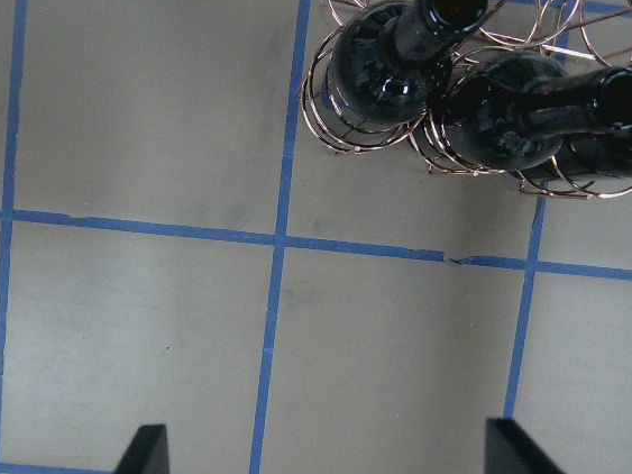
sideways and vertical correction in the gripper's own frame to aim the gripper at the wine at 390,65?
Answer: It's 4.4 centimeters right and 14.1 centimeters up.
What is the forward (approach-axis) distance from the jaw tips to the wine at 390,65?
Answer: 13.0 centimeters along the approach axis.
